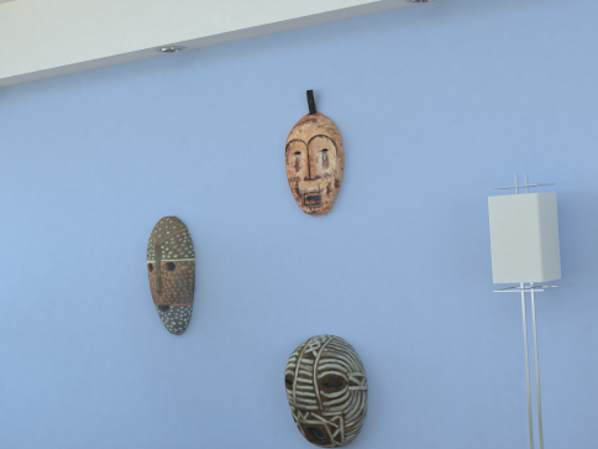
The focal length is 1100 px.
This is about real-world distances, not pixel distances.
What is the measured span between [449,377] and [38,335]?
222 cm

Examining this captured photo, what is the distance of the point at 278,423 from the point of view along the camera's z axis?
4657mm

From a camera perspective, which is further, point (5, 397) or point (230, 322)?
point (5, 397)

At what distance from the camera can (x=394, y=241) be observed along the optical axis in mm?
4336

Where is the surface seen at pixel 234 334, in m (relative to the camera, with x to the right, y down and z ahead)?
(-0.28, 0.48, 4.76)

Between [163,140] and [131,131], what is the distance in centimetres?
20

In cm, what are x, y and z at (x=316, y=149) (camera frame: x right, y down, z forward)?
(7, -30, 446)

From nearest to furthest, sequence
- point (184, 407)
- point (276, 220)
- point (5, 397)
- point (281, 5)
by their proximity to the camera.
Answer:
1. point (281, 5)
2. point (276, 220)
3. point (184, 407)
4. point (5, 397)

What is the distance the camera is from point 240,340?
4747mm

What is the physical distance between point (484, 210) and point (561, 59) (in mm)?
598

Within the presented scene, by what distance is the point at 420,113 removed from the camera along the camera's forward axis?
4259 mm

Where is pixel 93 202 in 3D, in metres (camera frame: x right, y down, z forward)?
(-0.98, -0.11, 5.18)

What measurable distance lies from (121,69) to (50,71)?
0.36 metres

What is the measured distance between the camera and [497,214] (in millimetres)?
3841

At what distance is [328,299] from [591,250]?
3.56 feet

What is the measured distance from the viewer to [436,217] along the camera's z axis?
13.9 ft

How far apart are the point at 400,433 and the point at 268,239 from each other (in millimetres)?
974

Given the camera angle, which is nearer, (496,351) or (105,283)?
(496,351)

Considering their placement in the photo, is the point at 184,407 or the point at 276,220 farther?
the point at 184,407

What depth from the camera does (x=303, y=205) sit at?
178 inches

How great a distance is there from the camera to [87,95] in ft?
17.0

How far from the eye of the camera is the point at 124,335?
5.11 metres

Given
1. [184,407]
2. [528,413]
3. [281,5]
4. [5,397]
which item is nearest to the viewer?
[528,413]
